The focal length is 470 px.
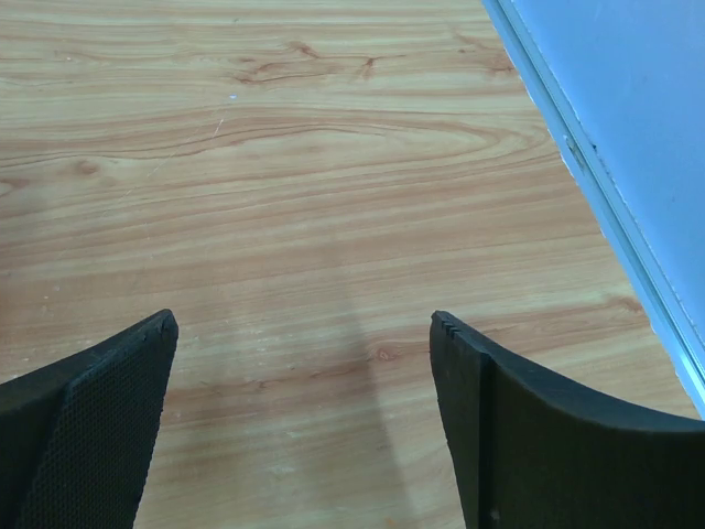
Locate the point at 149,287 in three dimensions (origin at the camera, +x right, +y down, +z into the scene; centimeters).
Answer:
(-8.6, 1.0, 19.4)

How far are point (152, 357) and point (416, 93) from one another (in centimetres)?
22.2

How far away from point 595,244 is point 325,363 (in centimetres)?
16.7

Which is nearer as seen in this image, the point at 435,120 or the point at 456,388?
the point at 456,388

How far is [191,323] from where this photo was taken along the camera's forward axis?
193 mm

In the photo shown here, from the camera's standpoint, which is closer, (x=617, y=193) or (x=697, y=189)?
(x=697, y=189)

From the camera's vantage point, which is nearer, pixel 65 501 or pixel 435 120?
pixel 65 501

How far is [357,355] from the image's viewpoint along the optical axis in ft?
0.673

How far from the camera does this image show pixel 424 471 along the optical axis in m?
0.192

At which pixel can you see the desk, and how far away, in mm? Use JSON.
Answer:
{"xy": [301, 164], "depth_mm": 240}

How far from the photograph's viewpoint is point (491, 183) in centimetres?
26.7

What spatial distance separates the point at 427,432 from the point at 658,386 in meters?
0.123

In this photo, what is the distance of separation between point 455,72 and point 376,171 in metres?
0.101

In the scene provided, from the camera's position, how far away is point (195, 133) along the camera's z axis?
0.232 m

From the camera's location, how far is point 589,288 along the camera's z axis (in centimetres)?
25.3

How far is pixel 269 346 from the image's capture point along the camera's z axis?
19.7 centimetres

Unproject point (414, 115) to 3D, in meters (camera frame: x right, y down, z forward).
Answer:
(0.035, -0.086, 0.274)

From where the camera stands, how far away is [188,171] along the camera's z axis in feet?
0.729
